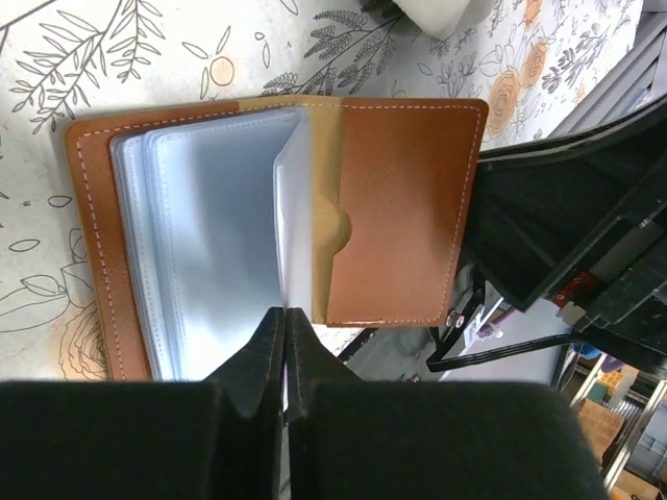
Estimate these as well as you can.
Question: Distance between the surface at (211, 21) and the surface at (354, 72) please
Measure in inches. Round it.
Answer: Somewhere around 3 in.

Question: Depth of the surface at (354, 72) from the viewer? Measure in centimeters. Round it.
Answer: It's about 19 cm away.

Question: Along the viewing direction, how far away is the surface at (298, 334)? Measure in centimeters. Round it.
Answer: The surface at (298, 334) sits about 11 cm away.

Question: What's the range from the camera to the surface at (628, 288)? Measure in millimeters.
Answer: The surface at (628, 288) sits about 164 mm away.

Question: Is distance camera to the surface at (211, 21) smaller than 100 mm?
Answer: Nope.

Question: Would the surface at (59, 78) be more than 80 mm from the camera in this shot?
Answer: Yep.

